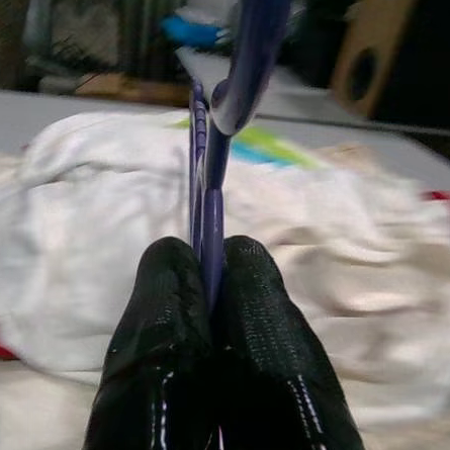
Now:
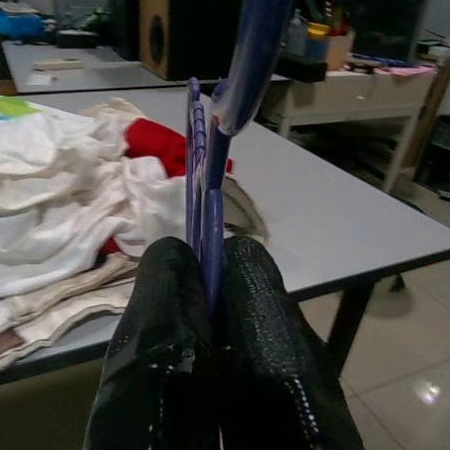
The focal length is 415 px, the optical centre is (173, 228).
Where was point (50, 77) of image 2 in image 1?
hidden
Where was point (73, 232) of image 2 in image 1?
[426, 357]
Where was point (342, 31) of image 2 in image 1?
out of view
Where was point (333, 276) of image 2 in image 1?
out of view
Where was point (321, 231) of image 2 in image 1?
out of view
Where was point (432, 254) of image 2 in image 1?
out of view
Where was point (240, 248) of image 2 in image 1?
on the gripper
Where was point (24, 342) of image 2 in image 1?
out of view
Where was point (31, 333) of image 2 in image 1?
out of view
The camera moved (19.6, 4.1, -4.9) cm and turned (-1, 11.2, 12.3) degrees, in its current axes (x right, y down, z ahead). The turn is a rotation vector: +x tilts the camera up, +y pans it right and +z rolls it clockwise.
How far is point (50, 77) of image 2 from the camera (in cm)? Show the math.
Match in image 1: hidden, so can't triangulate
Estimated depth ≈ 97.8 cm
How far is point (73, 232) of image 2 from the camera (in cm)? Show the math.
Match in image 1: (426, 357)
Lens distortion: small
Corrected for the turn = (426, 357) rotated by (1, -11.2, -12.3) degrees = (343, 294)
Shift in x = 343 - 73 = 270 px
Pixels from centre = 343 - 173 = 170 px
Depth = (focal length * move right - pixels from centre * move ahead) / shift = (415 * 19.6 - 170 * (-4.9)) / 270 = (8134 - (-833)) / 270 = 8967 / 270 = 33.2 cm
